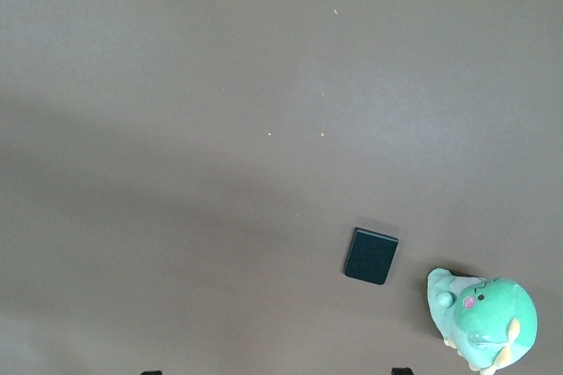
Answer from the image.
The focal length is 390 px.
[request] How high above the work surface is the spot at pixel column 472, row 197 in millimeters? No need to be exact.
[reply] 0 mm
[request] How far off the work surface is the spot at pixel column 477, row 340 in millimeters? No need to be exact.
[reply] 168 mm
